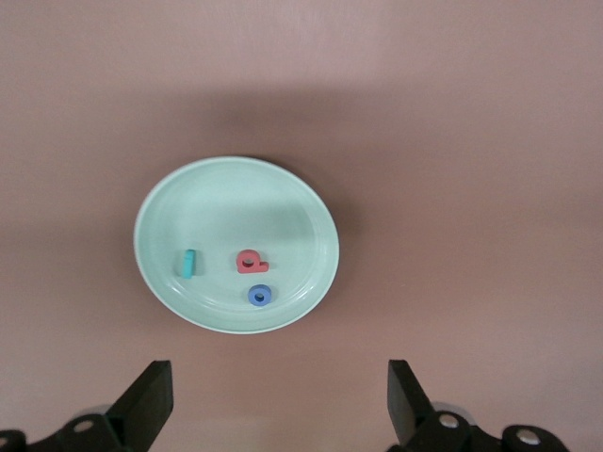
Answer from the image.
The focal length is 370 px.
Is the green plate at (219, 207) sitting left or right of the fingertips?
Left

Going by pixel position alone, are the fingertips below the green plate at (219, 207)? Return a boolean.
True

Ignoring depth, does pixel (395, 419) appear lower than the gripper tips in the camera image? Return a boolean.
True

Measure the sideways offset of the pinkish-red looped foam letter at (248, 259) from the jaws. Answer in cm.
Left by 4.9 centimetres

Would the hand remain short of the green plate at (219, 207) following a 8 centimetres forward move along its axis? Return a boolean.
True

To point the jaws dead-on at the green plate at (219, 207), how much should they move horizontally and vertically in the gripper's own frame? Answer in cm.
Left by 7.4 centimetres, then up by 6.7 centimetres

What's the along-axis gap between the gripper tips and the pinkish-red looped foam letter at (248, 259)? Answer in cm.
22.2 centimetres

